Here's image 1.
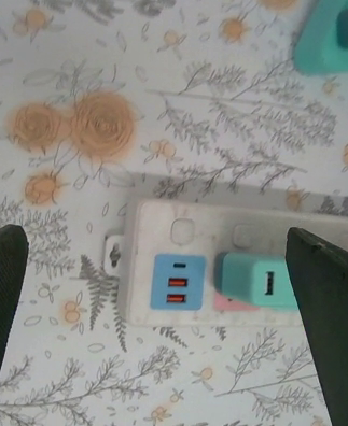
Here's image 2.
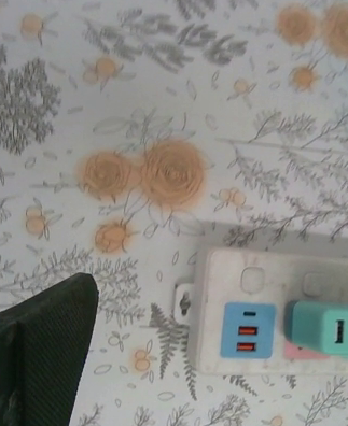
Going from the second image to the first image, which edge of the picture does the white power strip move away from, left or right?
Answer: right
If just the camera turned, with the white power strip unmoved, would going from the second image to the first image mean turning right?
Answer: yes
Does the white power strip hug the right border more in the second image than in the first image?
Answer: yes
